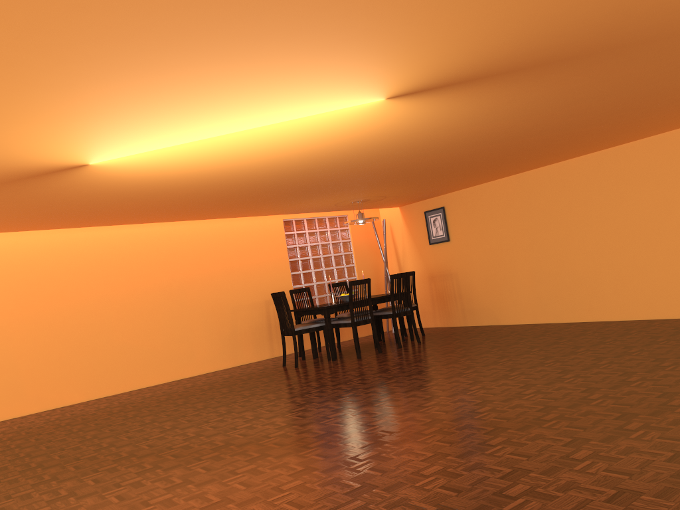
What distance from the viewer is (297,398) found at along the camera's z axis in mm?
4395

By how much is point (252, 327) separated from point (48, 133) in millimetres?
4651

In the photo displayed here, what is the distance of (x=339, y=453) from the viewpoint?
9.32 feet

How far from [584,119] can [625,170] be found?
1.74 meters

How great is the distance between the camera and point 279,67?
7.82 ft

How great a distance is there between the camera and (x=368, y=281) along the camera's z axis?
6.19m

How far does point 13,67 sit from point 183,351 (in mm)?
4976

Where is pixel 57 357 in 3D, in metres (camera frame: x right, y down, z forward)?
(-2.81, 1.02, 5.87)

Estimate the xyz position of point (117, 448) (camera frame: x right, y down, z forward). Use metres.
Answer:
(-1.39, 1.21, 3.67)

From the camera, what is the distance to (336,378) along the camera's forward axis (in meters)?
5.02

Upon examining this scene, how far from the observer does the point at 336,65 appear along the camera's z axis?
2.45 meters

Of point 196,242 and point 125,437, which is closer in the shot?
point 125,437

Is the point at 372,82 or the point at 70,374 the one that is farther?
the point at 70,374

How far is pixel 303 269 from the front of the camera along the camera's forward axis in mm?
7744

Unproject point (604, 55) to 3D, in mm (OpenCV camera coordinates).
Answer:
(1289, -972, 2868)

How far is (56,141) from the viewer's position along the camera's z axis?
2.91 meters

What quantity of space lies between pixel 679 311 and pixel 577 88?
121 inches

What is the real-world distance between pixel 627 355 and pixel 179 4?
147 inches

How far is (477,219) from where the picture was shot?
7214 mm

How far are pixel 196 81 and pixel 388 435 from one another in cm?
194

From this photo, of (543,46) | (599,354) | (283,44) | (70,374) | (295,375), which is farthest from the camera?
(70,374)

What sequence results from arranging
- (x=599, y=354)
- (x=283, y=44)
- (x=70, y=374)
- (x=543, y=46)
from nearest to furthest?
(x=283, y=44), (x=543, y=46), (x=599, y=354), (x=70, y=374)
